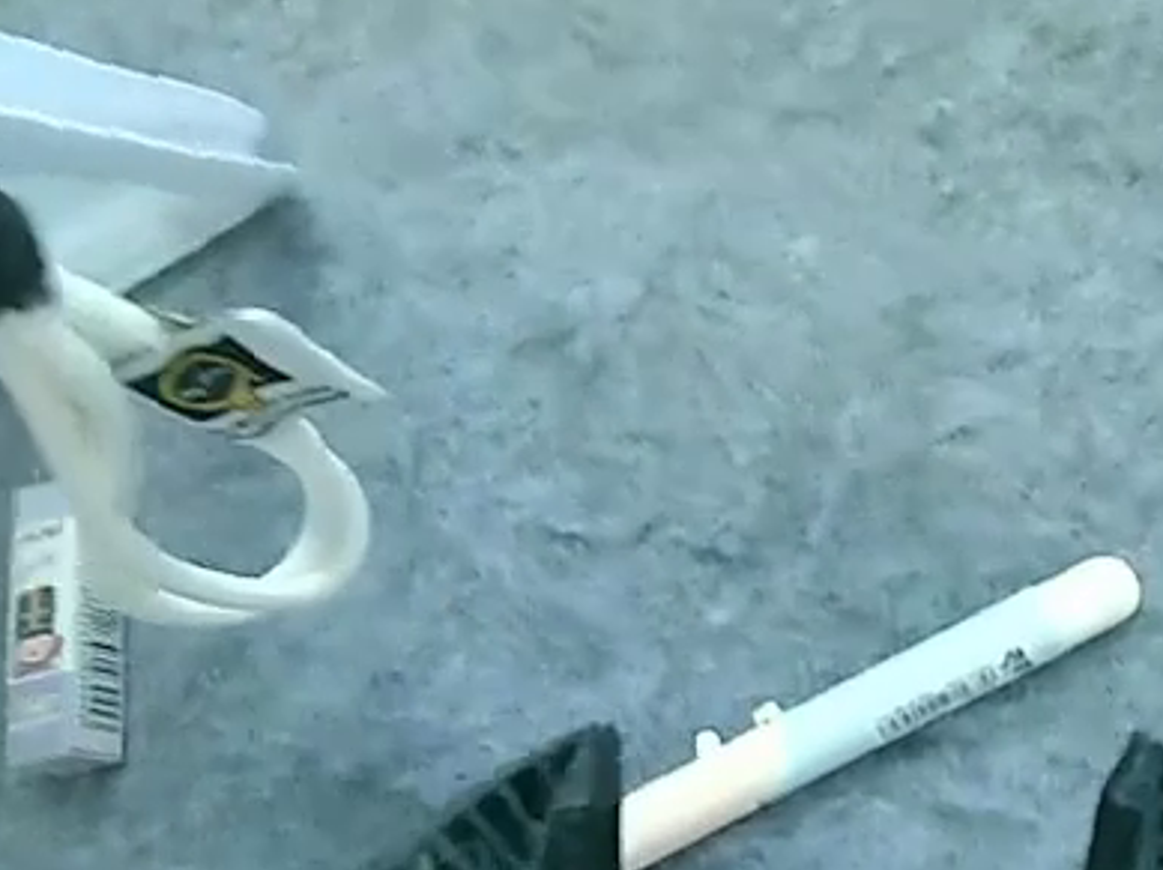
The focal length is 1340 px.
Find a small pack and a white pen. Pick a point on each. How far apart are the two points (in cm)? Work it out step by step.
Small pack: pixel (58, 620), depth: about 26.7 cm
White pen: pixel (883, 710), depth: about 21.6 cm
Difference in the image plane: about 15.7 cm
Depth difference = 26.7 - 21.6 = 5.1 cm
Total distance = sqrt(difference in the image plane^2 + depth difference^2) = sqrt(15.7^2 + 5.1^2) = 16.5 cm
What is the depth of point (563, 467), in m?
0.255
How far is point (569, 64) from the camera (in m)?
0.285
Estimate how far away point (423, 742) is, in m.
0.248
